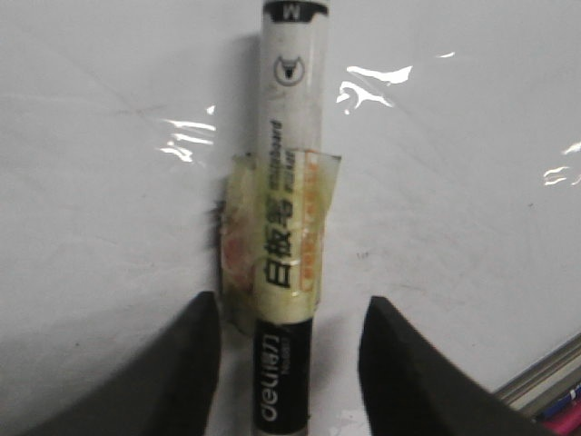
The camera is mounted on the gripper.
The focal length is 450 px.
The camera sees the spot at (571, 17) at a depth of 6.2 inches.
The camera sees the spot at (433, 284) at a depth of 6.0 inches.
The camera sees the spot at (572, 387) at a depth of 7.4 inches.
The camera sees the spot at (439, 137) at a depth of 5.6 inches.
